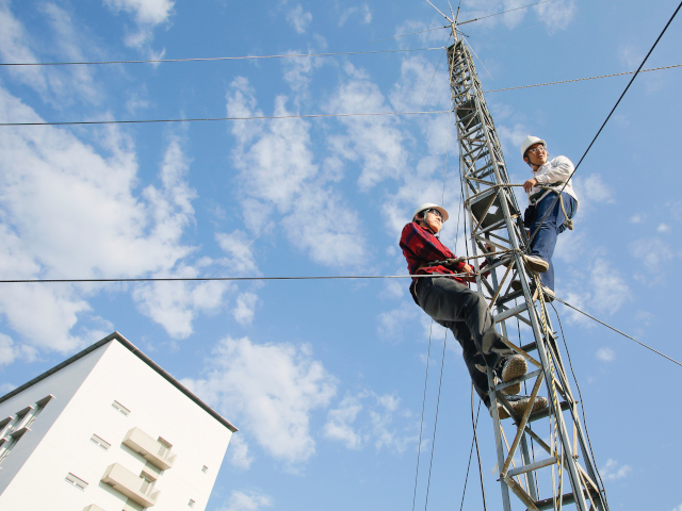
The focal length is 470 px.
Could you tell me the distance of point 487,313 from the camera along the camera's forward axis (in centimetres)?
455

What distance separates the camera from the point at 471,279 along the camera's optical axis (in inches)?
224

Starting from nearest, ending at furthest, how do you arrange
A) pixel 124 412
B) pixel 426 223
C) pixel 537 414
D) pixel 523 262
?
pixel 537 414 < pixel 523 262 < pixel 426 223 < pixel 124 412

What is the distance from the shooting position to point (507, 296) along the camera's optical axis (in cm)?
515

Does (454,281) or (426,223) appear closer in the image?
(454,281)

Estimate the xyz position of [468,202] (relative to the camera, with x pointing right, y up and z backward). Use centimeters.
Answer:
(171, 71, -625)

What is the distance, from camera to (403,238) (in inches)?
222

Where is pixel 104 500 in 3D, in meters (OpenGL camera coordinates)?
(-11.39, -11.85, -22.47)

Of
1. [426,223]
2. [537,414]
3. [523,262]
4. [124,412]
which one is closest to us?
[537,414]

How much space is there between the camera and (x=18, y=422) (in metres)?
26.0

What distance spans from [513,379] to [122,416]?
25.9 metres

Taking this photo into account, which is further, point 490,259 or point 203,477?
point 203,477

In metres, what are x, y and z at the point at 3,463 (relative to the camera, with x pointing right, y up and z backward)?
(-16.09, -9.94, -22.20)

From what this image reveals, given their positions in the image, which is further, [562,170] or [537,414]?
[562,170]

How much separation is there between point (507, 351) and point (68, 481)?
24.3m

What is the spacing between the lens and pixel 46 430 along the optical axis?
2241cm

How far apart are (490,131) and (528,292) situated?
148 inches

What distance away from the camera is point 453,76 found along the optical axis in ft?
28.8

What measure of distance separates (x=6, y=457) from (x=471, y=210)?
2651 cm

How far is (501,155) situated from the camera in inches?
275

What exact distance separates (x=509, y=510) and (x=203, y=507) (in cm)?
2921

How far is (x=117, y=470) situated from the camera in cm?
2306

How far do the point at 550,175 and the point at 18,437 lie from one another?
93.1 feet
